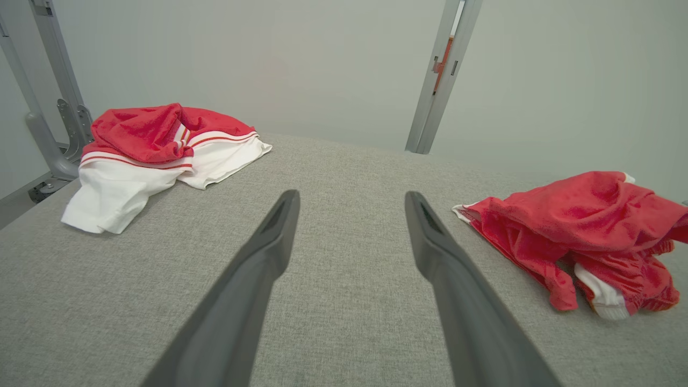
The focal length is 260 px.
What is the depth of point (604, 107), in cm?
67.7
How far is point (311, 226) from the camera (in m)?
0.263
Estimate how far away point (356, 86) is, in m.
0.688
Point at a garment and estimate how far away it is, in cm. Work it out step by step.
Location: (581, 215)
Edge pixels: (564, 179), (590, 305)
Size in the image = √((590 − 564)² + (305 − 179)²) = 129 px
Actual size ≈ 11.6 cm
Depth = focal length × actual size ÷ size in the image = 260 × 11.6 ÷ 129 = 23.4 cm
